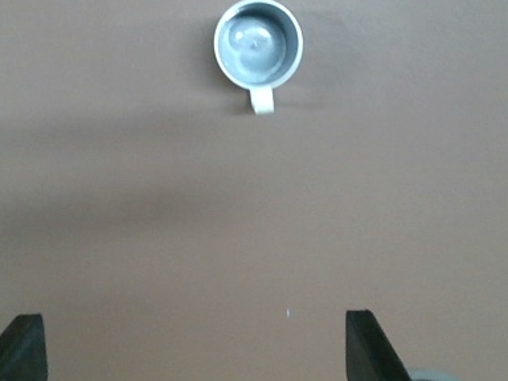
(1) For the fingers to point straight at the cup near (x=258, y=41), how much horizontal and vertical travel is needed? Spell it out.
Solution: Forty-five millimetres to the right / one hundred twelve millimetres up.
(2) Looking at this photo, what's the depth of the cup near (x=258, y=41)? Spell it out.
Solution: Five hundred fifty-five millimetres.
